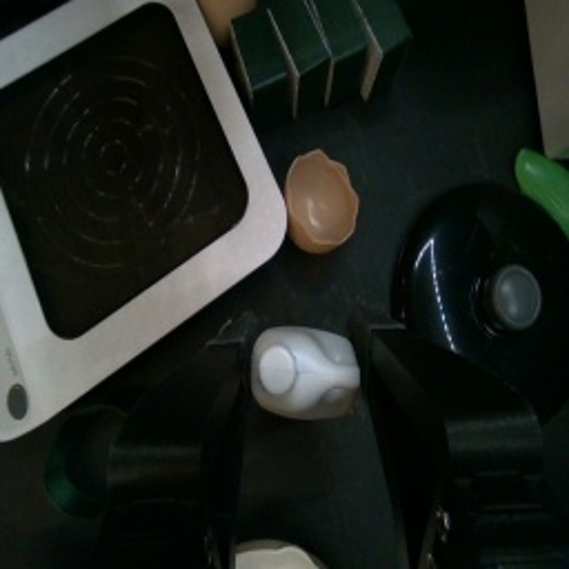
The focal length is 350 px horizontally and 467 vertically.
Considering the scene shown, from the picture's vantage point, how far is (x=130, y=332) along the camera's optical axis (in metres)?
0.171

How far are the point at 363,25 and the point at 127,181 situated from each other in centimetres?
14.6

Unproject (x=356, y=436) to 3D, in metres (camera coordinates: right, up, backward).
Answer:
(0.038, -0.062, -0.187)

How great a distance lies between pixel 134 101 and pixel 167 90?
0.064 ft

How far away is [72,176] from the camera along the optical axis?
0.190 metres

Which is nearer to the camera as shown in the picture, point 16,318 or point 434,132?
point 16,318

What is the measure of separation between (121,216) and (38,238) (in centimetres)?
4.3

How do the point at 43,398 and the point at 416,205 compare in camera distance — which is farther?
the point at 416,205

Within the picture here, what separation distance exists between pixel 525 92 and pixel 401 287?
0.136 metres

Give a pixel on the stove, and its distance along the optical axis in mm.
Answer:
(125, 190), 190 mm

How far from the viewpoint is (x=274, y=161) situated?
0.213m

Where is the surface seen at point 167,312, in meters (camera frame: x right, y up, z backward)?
(-0.059, -0.011, -0.173)

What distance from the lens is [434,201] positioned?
0.676 feet

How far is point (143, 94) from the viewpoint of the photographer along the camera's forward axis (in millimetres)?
197

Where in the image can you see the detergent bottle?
(310, 370)

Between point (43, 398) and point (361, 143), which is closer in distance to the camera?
point (43, 398)

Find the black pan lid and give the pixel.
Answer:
[496,278]

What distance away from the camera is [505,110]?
8.83 inches

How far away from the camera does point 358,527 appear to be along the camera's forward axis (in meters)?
0.180

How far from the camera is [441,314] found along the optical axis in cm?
19.3
